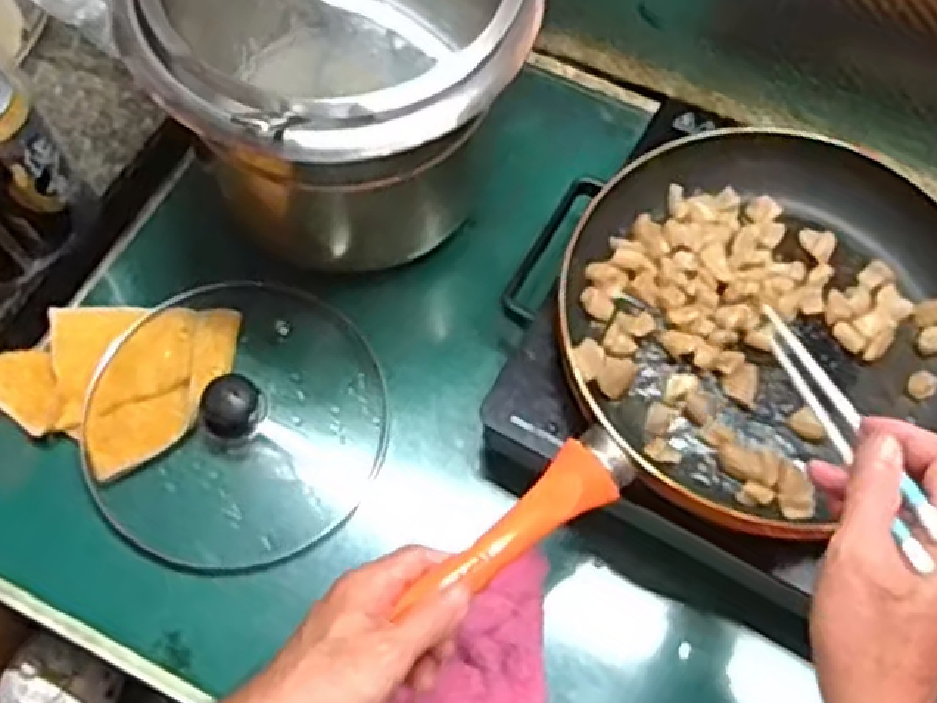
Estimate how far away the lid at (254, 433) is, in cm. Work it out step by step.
Opposite edges: (81, 460), (384, 458)
Physical span ≈ 21.2 cm
Span in pixels = √((384 - 81)² + (460 - 458)²) = 303 px
Focal length ≈ 1030 px
Depth = focal length · physical span / span in pixels = 1030 · 21.2 / 303 = 72.1 cm
